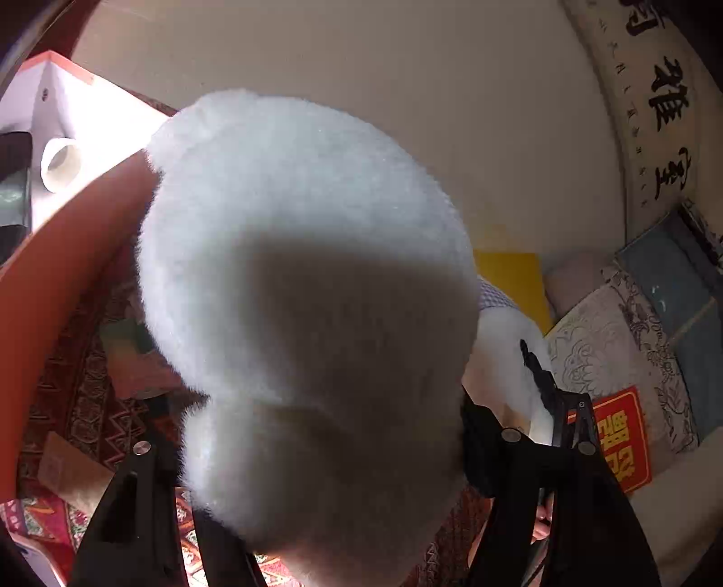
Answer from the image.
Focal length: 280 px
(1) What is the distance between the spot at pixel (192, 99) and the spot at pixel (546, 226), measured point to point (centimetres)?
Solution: 108.3
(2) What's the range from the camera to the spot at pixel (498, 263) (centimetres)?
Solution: 88.4
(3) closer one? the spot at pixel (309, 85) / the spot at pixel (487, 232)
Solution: spot at pixel (309, 85)
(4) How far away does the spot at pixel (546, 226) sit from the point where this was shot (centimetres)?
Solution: 77.5
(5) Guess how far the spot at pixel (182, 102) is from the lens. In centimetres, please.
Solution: 38.0
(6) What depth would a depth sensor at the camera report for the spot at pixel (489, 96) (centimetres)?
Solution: 44.1
